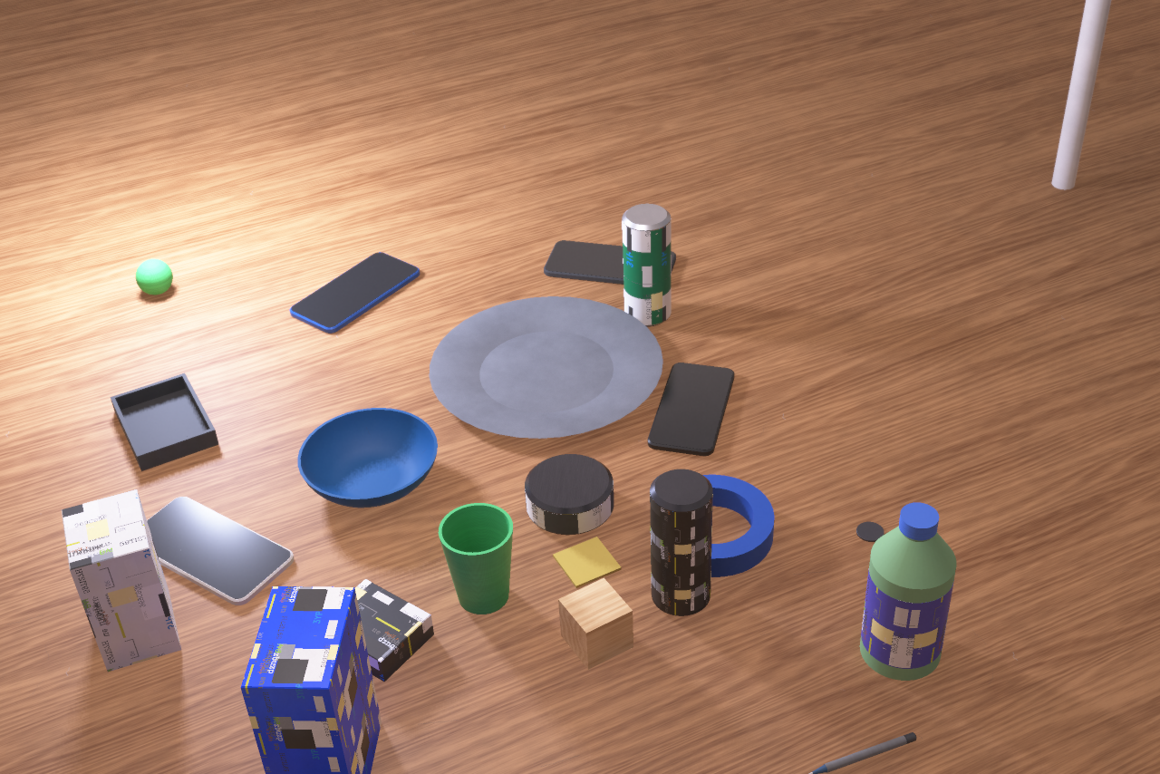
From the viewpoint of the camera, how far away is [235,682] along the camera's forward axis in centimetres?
121.8

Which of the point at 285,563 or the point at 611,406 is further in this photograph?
the point at 611,406

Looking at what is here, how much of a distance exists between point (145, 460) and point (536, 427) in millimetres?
397

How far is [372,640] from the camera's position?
3.984 feet

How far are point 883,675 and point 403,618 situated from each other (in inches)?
16.25

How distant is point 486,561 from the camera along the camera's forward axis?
1217 mm

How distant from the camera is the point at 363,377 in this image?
1551mm

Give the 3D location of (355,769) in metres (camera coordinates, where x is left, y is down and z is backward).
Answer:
(0.172, 0.293, -1.085)

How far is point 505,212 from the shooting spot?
1.812 m

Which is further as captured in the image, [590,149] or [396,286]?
[590,149]

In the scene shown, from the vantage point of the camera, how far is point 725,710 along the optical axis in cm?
117.4

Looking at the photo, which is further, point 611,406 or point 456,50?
point 456,50

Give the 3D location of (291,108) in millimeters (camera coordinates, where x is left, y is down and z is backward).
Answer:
(421, -406, -2068)

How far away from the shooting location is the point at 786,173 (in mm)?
1861

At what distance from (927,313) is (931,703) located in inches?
22.14

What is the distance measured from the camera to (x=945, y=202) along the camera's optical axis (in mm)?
1787

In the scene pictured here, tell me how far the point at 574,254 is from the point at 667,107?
41.1 cm
